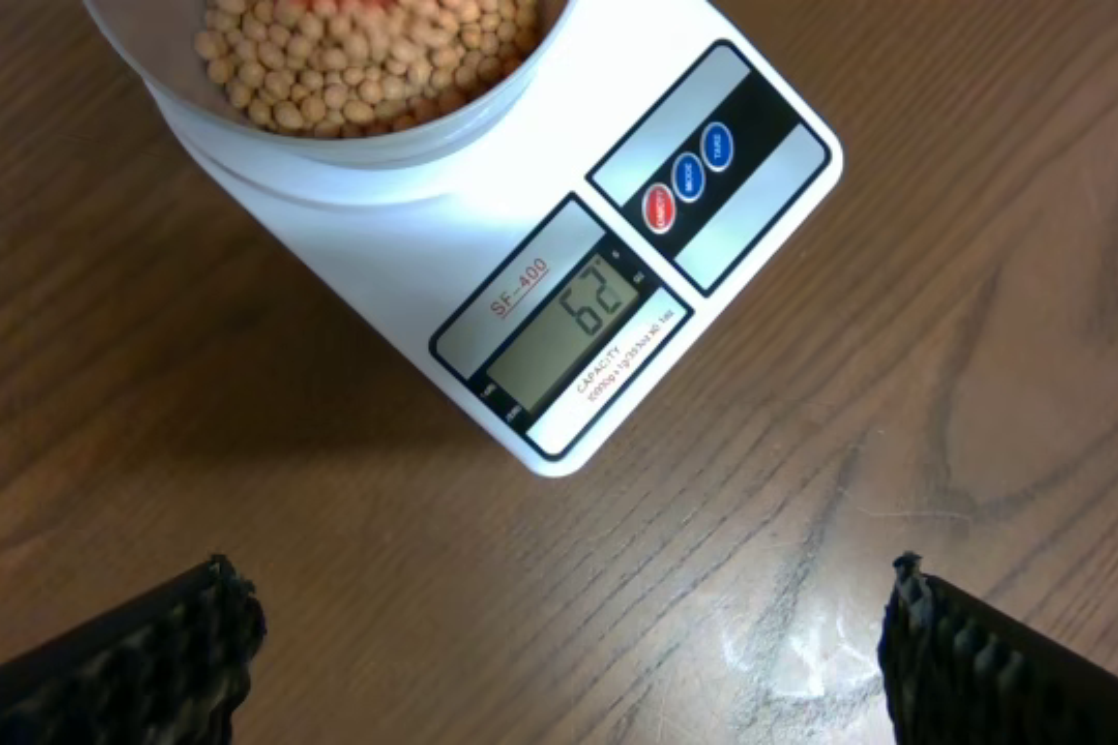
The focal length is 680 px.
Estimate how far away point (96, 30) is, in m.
0.23
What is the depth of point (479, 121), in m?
0.16
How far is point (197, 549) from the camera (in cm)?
21.6
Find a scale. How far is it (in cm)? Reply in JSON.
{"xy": [545, 255], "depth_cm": 21.2}
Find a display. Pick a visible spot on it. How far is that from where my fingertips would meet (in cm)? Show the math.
Where the fingertips would meet: pixel (571, 611), depth ≈ 9.5 cm
Display: pixel (597, 299), depth ≈ 21.4 cm
Ahead = object depth - fingertip depth = 21.4 - 9.5 = 11.9 cm
Right of the fingertips ≈ 0.7 cm
Down from the fingertips ≈ -5.7 cm
Straight-line distance = √(ahead² + right² + down²) = √(11.9² + 0.7² + (-5.7)²) = 13.2 cm
